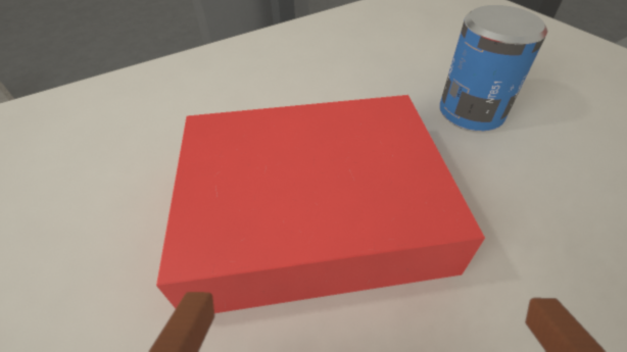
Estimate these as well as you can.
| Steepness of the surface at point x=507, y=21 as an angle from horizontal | 0 degrees |
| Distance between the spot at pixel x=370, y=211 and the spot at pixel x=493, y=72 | 19 centimeters |
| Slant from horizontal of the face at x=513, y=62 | 90 degrees |
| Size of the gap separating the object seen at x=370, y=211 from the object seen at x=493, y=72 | 6 centimeters |
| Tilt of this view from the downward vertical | 41 degrees |
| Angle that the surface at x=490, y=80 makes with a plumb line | 0 degrees |
